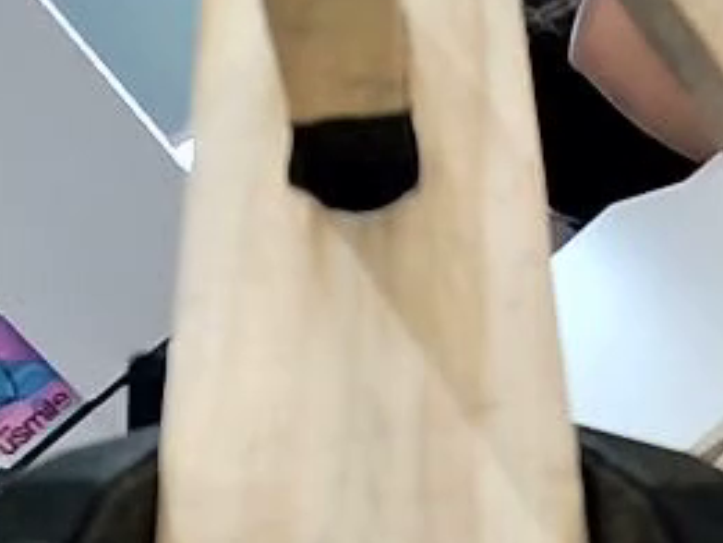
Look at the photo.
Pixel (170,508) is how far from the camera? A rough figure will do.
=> 0.08 m.
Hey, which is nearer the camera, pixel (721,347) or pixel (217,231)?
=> Pixel (217,231).
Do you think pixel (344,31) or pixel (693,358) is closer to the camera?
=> Pixel (344,31).
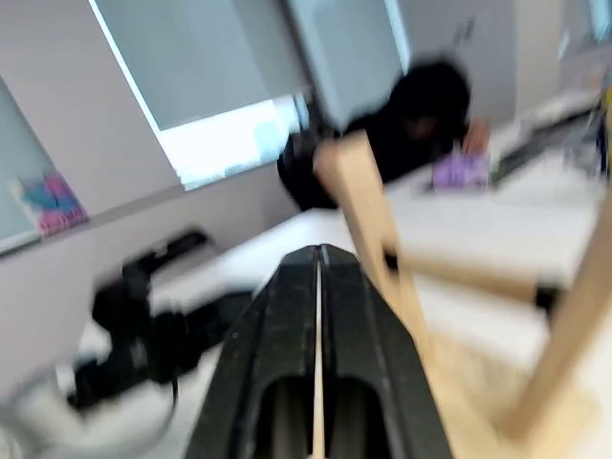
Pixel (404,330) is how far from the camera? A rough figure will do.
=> 0.06 m.
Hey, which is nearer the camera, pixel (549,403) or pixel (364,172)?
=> Pixel (549,403).
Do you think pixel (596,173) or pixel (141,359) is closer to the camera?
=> Pixel (141,359).
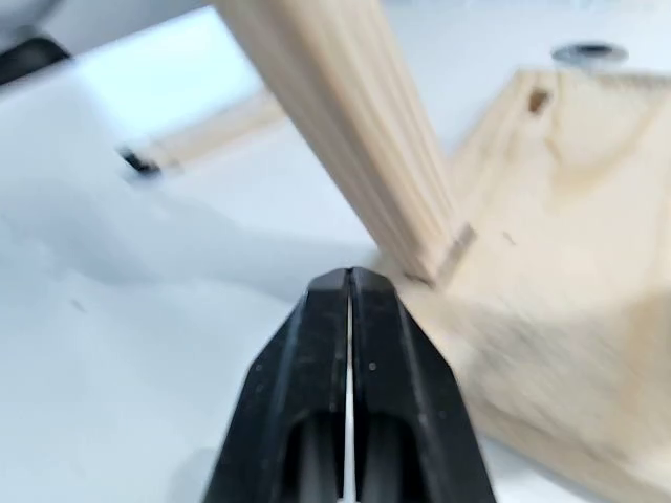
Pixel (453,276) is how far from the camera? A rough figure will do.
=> 0.11 m.
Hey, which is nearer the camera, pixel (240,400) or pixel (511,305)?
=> Pixel (240,400).
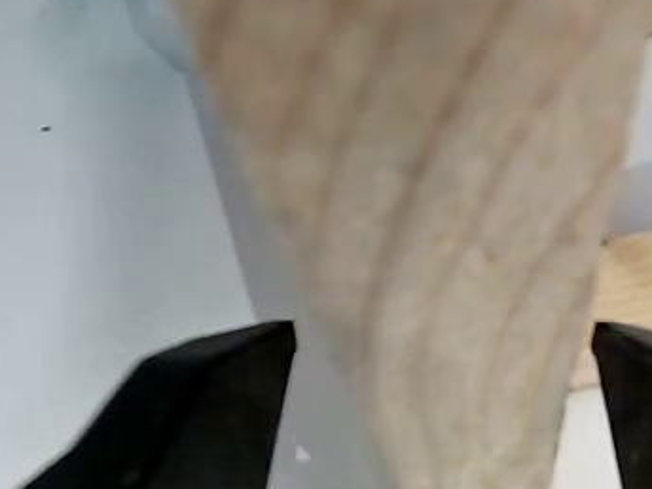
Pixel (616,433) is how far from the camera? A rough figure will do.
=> 0.08 m.
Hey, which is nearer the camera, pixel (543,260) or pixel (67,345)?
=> Pixel (543,260).
